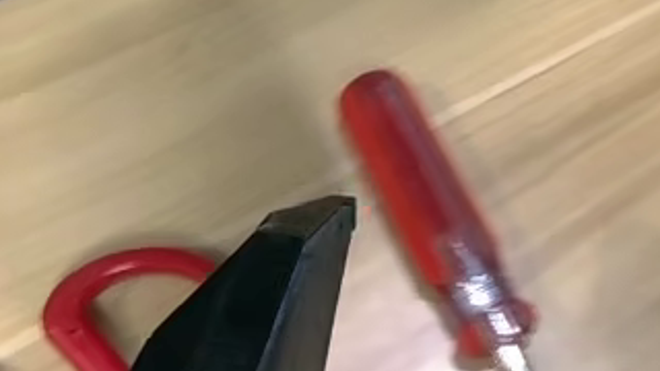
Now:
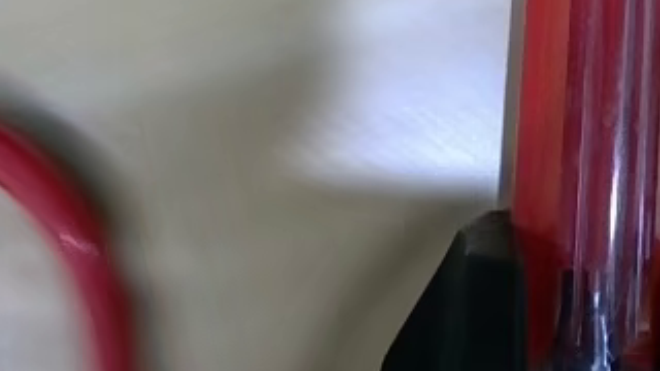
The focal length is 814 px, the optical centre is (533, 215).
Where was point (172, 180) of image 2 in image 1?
hidden
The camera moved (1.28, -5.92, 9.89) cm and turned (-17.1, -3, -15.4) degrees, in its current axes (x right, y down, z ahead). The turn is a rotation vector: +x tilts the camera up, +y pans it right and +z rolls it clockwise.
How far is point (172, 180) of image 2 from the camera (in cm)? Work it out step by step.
Match in image 1: hidden, so can't triangulate
Estimated depth ~ 12.5 cm
